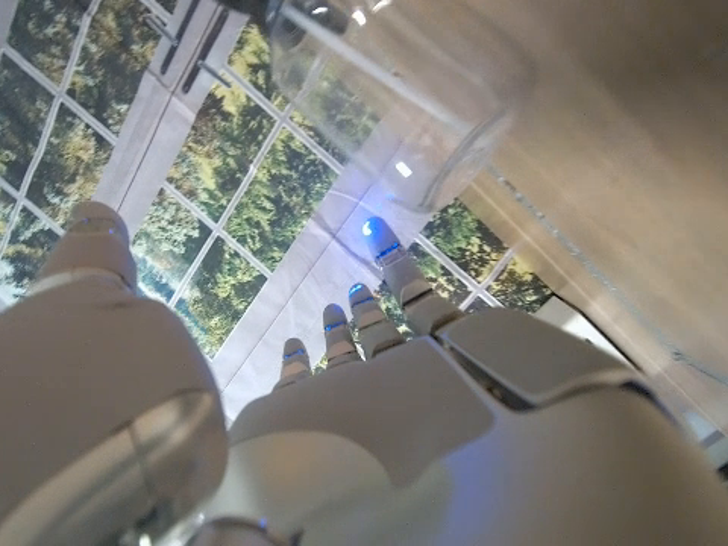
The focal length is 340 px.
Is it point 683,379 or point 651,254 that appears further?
point 683,379

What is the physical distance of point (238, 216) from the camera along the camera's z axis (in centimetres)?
55.0

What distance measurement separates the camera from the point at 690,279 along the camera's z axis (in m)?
0.172

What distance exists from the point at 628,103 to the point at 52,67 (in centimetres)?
76.5

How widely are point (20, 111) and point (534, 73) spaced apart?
79.4cm

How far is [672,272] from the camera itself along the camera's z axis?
0.585 feet

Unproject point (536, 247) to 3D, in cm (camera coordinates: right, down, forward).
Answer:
(17.9, -2.4, 38.4)

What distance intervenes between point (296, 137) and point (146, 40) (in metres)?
0.271

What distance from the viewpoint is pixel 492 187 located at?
0.315 m

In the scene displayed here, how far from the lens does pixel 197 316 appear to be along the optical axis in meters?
0.586

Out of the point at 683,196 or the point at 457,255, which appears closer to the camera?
the point at 683,196

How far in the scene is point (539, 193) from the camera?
231 mm

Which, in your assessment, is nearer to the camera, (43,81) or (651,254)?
(651,254)

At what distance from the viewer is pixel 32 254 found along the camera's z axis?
0.584 meters

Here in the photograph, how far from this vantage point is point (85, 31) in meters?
0.499

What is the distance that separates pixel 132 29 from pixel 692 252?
68.6cm

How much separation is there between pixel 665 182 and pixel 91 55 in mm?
721

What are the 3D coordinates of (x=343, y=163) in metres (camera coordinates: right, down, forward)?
(-0.035, -0.156, 0.528)

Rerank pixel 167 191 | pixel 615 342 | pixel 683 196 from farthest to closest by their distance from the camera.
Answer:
pixel 167 191 > pixel 615 342 > pixel 683 196

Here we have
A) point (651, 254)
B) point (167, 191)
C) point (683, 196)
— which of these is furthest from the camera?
point (167, 191)

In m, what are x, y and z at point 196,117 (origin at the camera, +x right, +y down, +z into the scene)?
(-0.269, -0.228, 0.519)

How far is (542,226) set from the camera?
11.50 inches

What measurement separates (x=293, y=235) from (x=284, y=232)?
1.6 centimetres
